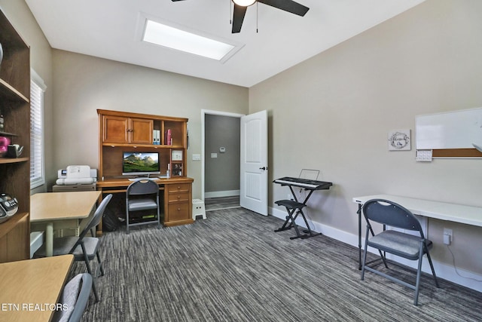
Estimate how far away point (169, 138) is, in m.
4.238
